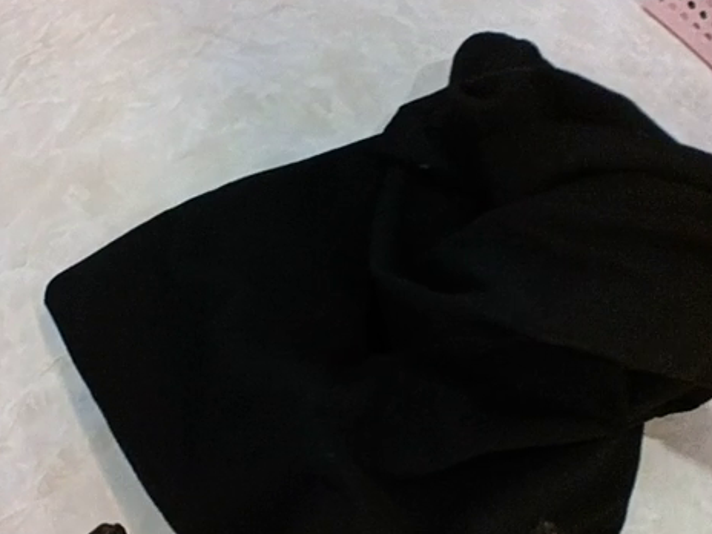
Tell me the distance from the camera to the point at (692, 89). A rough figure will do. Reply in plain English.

From where the picture was taken, the point at (692, 89) is about 372 mm away.

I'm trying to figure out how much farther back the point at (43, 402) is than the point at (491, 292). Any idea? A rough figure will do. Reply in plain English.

Taking the point at (491, 292) as the reference, the point at (43, 402) is farther away by 29 mm.

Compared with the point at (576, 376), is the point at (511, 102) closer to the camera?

No

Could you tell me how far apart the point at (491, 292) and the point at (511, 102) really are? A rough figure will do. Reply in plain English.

Straight-line distance, the point at (491, 292) to the point at (511, 102): 87 mm.

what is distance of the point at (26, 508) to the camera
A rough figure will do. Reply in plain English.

Measured from the camera, the point at (26, 508) is 168 mm away.

